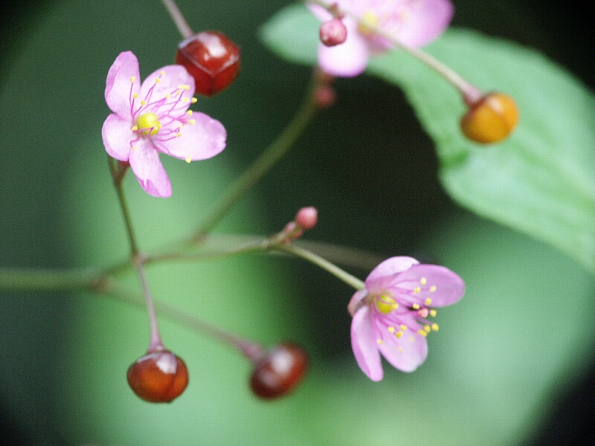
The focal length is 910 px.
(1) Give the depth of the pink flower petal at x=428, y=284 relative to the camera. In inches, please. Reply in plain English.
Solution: Seen from the camera, the pink flower petal at x=428, y=284 lies at a depth of 2.4 inches.
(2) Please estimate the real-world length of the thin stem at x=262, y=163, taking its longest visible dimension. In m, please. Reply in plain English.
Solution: The actual length of the thin stem at x=262, y=163 is close to 0.016 meters.
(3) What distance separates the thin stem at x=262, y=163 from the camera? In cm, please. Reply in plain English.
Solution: From the lens, the thin stem at x=262, y=163 is about 7.2 centimeters away.
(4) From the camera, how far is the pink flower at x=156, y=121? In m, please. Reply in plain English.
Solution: The estimated depth of the pink flower at x=156, y=121 from the camera is 0.060 meters.
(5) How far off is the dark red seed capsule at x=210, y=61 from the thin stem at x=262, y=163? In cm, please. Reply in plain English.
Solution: The vector from the thin stem at x=262, y=163 to the dark red seed capsule at x=210, y=61 has a length of 1.6 centimeters.
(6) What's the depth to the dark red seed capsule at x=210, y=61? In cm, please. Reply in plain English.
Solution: The dark red seed capsule at x=210, y=61 is at a depth of 5.7 centimeters.
